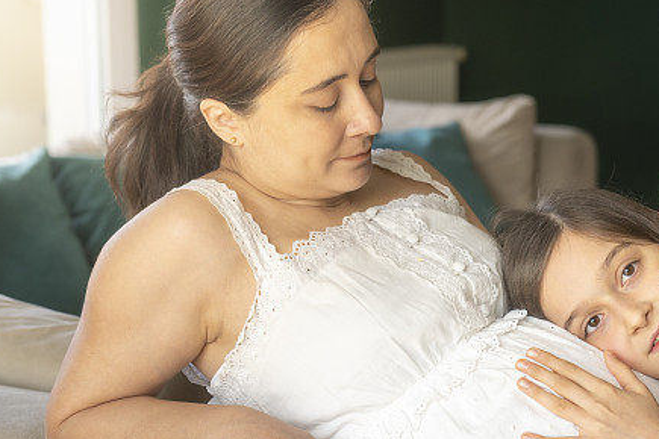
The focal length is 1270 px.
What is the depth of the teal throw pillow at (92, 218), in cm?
248.8
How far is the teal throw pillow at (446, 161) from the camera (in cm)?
310.2
